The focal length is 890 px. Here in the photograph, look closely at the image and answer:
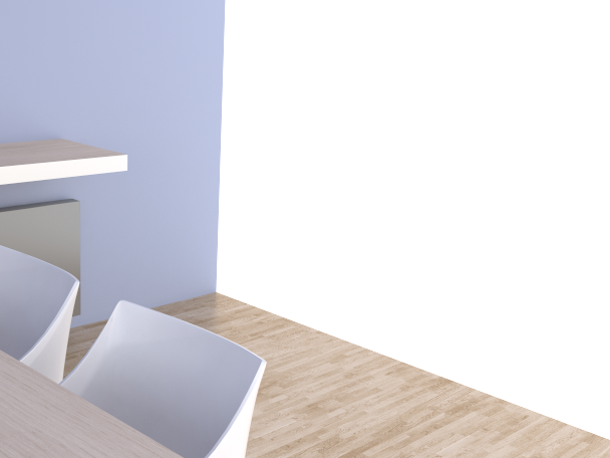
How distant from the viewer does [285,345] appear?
3842 mm

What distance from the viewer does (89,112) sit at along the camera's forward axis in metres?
3.74

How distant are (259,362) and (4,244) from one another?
2197 millimetres

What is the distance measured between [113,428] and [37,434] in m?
0.12

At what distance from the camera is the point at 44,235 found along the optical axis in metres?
3.61

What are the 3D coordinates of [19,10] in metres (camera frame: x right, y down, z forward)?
(-1.11, -0.85, 3.42)

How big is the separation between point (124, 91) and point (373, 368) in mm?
1590

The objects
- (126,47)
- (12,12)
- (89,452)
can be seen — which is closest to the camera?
(89,452)

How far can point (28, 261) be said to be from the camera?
2.20 meters

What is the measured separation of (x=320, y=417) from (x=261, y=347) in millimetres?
691

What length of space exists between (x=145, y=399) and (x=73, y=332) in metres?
2.11

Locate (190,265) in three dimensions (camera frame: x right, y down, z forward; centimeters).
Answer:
(-56, 18, 434)

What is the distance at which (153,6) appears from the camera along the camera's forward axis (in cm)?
387

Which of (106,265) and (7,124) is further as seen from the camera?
(106,265)

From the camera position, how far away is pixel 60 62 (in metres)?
3.59

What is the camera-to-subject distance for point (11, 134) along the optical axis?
3.50m

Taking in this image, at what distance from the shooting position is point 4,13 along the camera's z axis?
3372mm

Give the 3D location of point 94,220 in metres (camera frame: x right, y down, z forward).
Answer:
(-0.92, -0.04, 3.87)

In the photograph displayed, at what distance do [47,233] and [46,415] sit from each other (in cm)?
223

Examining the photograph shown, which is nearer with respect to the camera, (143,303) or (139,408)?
(139,408)

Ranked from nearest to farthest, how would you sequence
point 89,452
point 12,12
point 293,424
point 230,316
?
point 89,452, point 293,424, point 12,12, point 230,316

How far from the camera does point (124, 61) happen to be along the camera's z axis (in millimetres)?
3818
